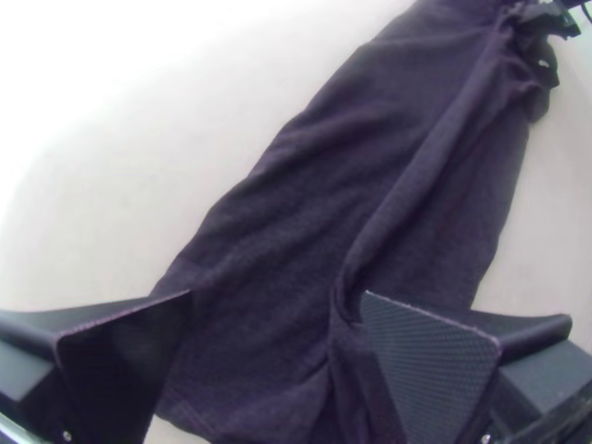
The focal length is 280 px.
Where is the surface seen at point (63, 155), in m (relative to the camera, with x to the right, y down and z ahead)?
(-0.212, -0.063, 0.191)

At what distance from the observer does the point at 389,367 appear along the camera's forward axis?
0.082m

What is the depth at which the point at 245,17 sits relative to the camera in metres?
0.224

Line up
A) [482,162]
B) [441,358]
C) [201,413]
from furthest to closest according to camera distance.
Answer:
1. [482,162]
2. [201,413]
3. [441,358]

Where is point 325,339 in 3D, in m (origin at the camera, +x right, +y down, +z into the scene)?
(0.021, 0.082, 0.186)

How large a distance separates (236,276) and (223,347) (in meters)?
0.053

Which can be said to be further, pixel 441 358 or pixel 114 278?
pixel 114 278

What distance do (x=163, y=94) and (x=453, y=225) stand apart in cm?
26.7

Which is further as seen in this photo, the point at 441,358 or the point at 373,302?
the point at 373,302

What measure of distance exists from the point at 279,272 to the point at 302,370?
73 millimetres

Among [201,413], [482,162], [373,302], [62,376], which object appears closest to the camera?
[62,376]

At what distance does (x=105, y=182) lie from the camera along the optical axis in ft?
0.636

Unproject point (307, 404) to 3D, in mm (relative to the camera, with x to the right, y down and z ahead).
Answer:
(10, 126, 167)

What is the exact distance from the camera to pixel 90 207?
190 mm

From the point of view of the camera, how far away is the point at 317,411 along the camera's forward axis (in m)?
0.167

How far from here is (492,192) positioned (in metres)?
0.222

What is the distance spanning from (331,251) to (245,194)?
0.072 metres

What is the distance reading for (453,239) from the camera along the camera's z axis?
8.23 inches

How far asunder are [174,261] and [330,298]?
112 millimetres

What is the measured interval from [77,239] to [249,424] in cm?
20.1

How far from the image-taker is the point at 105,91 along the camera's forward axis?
0.202m

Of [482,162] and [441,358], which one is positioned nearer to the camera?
[441,358]

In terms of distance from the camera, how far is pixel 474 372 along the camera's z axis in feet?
0.147
